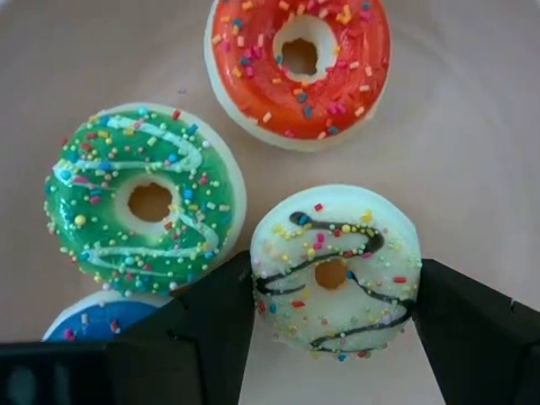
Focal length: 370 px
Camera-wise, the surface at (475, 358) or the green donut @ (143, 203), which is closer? the surface at (475, 358)
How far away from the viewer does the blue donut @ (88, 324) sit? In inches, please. 3.9 in
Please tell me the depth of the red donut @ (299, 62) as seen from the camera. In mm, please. 99 mm
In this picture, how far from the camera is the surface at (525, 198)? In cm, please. 11.7 cm
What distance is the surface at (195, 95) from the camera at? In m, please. 0.105 m
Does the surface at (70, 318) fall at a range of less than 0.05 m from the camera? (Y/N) N
